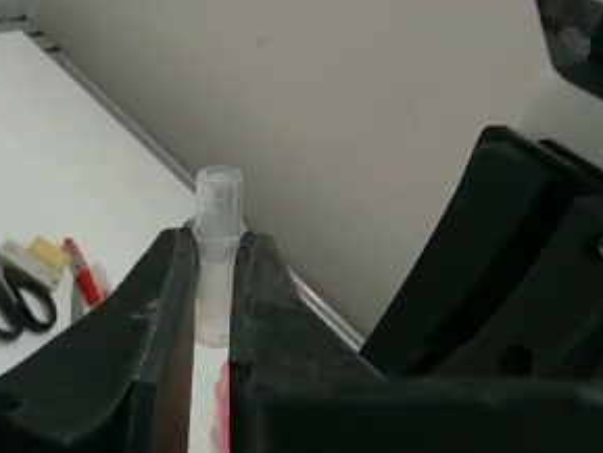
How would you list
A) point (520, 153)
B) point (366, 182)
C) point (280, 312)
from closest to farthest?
1. point (280, 312)
2. point (520, 153)
3. point (366, 182)

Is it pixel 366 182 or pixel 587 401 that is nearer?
pixel 587 401

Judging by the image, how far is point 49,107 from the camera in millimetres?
809

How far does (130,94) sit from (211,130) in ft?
0.381

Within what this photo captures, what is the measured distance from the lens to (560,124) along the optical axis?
0.714 ft

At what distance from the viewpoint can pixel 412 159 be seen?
0.851 metres

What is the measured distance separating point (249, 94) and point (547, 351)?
2.392 ft

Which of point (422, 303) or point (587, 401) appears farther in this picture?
point (422, 303)

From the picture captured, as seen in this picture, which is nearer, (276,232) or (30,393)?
(30,393)

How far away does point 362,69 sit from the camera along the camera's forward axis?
83.9cm

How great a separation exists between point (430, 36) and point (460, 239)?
2.030ft

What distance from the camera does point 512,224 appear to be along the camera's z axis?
0.211 metres

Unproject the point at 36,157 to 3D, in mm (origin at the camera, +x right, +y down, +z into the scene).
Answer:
(-246, -64, 739)

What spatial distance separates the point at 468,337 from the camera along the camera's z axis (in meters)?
0.219

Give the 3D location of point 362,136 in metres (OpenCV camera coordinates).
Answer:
(0.063, -0.096, 0.864)

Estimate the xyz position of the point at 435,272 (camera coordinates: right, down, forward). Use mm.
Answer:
(35, 12, 220)

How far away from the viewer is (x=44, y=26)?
0.978 metres

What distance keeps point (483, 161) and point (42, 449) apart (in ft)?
0.603

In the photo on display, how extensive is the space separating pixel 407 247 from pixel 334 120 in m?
0.157

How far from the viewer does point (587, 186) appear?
0.207m

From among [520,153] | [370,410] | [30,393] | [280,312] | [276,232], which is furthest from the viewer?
[276,232]

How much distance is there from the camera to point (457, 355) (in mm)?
214

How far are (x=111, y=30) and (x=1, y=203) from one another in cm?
35.1
